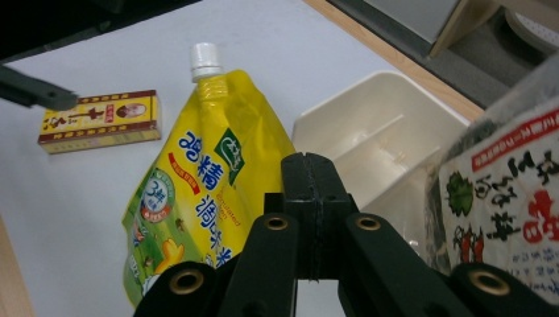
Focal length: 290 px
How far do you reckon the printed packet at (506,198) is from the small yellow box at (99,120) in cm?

36.8 cm

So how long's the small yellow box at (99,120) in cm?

12.4 cm

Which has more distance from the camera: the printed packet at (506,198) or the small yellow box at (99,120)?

the small yellow box

